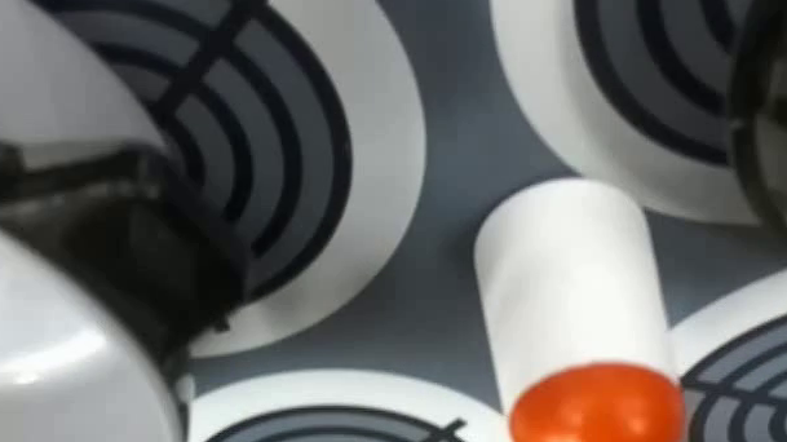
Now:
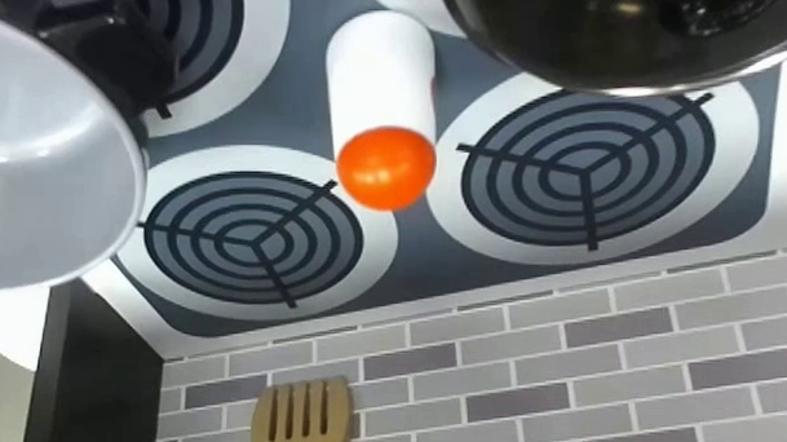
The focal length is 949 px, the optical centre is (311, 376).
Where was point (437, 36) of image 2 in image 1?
[654, 219]
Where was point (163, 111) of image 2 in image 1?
[218, 323]
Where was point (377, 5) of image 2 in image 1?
[565, 170]
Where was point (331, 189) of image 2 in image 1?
[456, 431]
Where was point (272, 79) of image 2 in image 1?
[386, 277]
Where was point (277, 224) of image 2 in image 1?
out of view
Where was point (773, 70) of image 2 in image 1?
out of view
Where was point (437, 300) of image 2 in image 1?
out of view
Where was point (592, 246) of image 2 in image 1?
out of view
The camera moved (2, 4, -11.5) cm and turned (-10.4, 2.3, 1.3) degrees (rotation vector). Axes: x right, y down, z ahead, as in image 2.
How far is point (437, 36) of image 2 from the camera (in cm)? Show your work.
Match in image 1: (654, 219)
Lens distortion: small
With the camera's turn undone = (654, 219) rotated by (10.4, -2.3, -1.3) degrees = (621, 30)
Parallax in x = 621 - 437 = 184 px
Pixels from centre = 621 - 311 = 310 px
Depth = (focal length × move right - pixels from centre × move ahead) / parallax = (949 × 2 - 310 × (-11.5)) / 184 = (1898 - (-3565)) / 184 = 5463 / 184 = 29.7 cm
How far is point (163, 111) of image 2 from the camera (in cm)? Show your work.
Match in image 1: (218, 323)
Lens distortion: small
With the camera's turn undone = (218, 323) rotated by (10.4, -2.3, -1.3) degrees = (173, 148)
Parallax in y = 148 - 111 = 37 px
Pixels from centre = 148 - 376 = -228 px
Depth = (focal length × move down - pixels from centre × move ahead) / parallax = (949 × 4 - (-228) × (-11.5)) / 37 = (3796 - 2622) / 37 = 1174 / 37 = 31.7 cm
